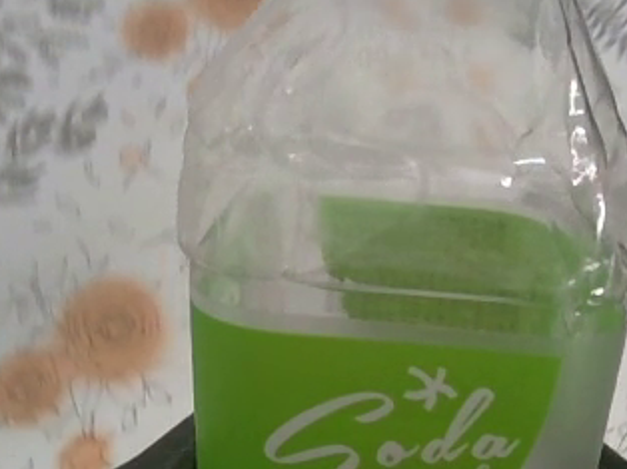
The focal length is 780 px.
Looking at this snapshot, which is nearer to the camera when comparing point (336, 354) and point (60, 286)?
point (336, 354)

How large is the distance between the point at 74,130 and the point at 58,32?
4.8cm

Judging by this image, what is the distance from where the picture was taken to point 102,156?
1.189 feet

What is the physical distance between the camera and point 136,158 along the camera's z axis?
36.4 cm

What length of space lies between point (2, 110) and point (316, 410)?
1.045ft

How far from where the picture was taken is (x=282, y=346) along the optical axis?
84mm

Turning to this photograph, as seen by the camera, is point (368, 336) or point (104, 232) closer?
point (368, 336)

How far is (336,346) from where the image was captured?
0.082 m

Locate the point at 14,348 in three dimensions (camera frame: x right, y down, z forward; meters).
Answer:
(-0.125, 0.048, 0.335)

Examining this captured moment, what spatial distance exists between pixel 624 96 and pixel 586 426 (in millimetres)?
357

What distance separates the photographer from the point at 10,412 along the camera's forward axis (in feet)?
1.076

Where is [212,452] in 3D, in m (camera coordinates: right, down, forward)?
(-0.012, 0.026, 0.094)

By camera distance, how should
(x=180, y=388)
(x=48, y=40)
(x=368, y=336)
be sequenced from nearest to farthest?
1. (x=368, y=336)
2. (x=180, y=388)
3. (x=48, y=40)

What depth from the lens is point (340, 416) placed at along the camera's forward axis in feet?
0.274

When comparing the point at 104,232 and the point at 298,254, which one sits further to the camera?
the point at 104,232

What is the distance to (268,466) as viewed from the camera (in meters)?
0.087

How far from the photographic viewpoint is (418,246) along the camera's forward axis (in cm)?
8.6

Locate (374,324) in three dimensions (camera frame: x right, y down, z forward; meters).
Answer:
(0.007, 0.010, 0.082)

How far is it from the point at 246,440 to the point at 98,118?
0.302 m

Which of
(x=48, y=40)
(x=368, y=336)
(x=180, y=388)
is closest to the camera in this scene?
(x=368, y=336)

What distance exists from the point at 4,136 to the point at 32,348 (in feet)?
0.311

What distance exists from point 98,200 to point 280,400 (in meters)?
0.289

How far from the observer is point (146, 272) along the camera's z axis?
1.151ft
